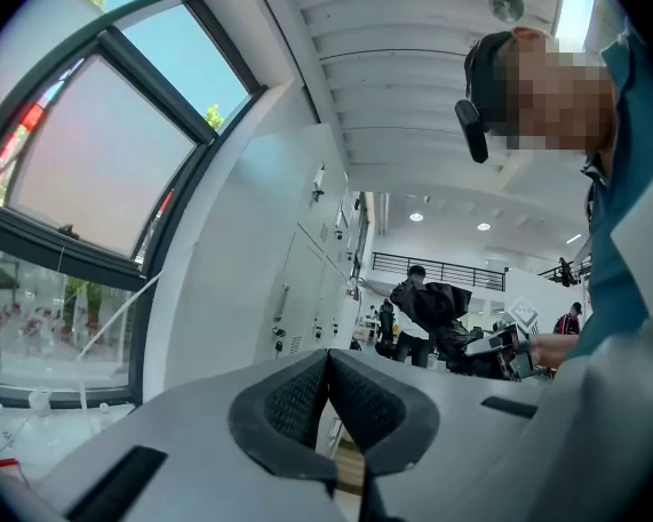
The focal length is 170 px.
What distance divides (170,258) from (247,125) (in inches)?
34.96

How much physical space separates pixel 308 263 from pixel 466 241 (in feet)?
20.971

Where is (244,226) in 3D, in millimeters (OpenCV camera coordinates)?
(-284, -120, 558)

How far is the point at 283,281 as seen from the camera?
506 millimetres

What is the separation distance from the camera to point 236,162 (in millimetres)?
724

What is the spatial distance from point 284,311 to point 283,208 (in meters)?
0.329

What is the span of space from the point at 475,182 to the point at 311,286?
90.49 inches

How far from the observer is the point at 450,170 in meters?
1.717

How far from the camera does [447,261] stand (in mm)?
5140

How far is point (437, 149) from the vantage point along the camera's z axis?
153.8 centimetres

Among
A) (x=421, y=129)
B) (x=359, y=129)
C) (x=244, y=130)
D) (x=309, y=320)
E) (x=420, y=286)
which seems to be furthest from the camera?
(x=359, y=129)

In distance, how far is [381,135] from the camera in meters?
1.621

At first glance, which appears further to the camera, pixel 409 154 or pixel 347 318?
pixel 409 154

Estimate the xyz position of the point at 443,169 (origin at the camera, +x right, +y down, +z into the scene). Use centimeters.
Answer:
(143.3, -114.2, 174.9)

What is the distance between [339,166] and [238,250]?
0.622 metres

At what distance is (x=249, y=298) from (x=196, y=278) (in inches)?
12.00

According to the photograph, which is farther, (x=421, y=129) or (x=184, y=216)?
(x=421, y=129)

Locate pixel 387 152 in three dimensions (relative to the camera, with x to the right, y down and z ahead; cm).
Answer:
(72.4, -131.4, 182.0)

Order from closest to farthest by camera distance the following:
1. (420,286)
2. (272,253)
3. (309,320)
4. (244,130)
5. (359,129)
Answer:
1. (420,286)
2. (272,253)
3. (309,320)
4. (244,130)
5. (359,129)

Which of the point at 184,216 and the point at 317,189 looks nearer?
the point at 317,189

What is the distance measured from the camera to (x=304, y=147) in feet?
1.953

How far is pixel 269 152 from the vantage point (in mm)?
659

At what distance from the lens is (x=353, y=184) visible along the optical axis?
2.131m
